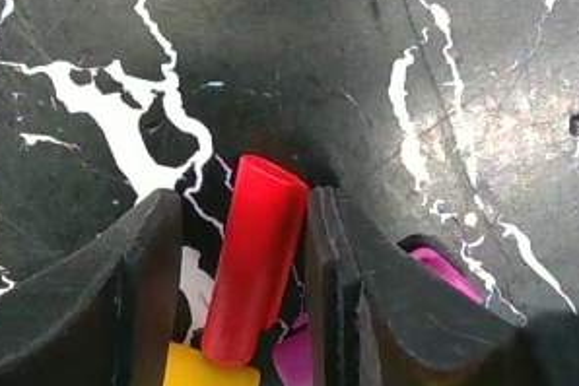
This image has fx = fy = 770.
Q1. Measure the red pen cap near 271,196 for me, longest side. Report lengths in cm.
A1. 4.1 cm.

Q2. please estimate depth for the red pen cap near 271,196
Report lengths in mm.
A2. 141 mm.

